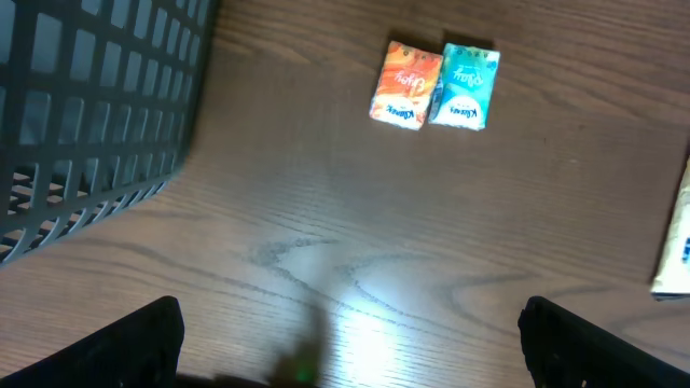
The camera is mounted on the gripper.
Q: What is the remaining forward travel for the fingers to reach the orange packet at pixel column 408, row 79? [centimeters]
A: 28
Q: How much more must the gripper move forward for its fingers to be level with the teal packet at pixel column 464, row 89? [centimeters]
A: 26
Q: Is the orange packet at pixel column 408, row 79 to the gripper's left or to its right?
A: right
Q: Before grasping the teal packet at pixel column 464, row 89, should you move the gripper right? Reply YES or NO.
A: YES.
